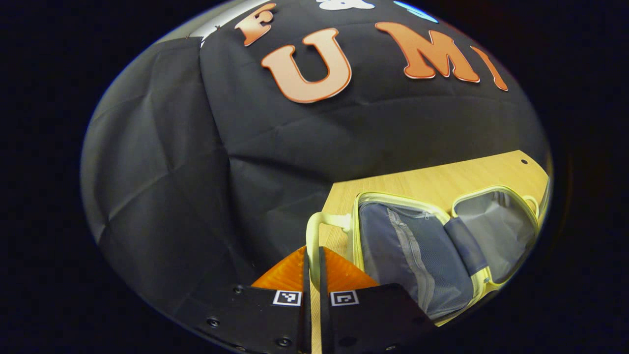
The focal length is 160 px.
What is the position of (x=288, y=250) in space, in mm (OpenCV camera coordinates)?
(-129, 401, 721)

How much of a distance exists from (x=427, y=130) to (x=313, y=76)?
19.06 inches

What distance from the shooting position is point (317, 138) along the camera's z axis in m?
0.61

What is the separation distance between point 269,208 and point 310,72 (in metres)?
0.68

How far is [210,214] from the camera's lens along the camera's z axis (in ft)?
1.73

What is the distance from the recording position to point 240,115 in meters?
0.61

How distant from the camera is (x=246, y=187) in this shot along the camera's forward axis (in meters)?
0.68

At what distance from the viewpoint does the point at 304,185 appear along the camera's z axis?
0.72m

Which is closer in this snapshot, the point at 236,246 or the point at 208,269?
the point at 208,269

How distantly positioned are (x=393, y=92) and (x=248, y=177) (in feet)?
2.35

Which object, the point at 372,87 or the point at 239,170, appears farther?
the point at 239,170

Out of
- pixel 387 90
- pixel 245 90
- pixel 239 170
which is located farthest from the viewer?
pixel 239 170

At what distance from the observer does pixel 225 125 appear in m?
0.66

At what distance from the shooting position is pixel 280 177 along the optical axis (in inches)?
27.89

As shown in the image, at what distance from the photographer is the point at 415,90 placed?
0.38 m

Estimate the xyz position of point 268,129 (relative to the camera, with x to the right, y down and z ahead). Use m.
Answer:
(-0.196, -0.248, 0.617)

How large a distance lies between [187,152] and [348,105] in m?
0.67
